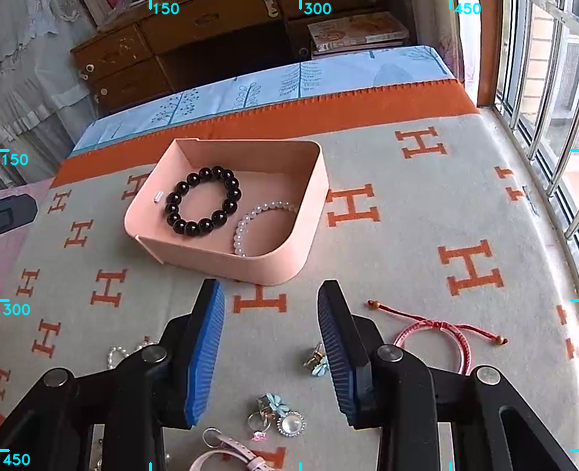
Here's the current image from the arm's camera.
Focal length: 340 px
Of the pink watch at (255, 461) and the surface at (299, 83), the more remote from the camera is the surface at (299, 83).
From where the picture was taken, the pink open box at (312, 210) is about 0.280 m away.
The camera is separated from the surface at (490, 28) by 0.618 m.
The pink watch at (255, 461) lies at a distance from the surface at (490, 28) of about 0.957 m.
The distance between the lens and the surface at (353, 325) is 0.092 m.
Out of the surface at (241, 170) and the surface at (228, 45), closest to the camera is the surface at (241, 170).
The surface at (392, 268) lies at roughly 0.259 m from the camera.
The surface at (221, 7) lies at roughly 0.880 m from the camera.
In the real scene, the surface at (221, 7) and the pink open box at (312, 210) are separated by 0.955 m, point to point.
